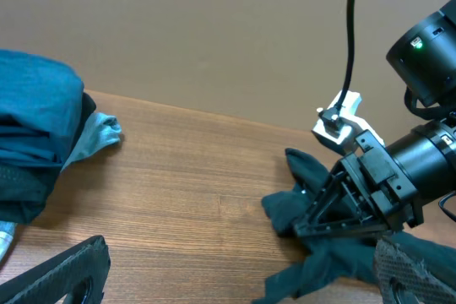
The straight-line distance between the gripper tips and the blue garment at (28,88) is 319 mm.
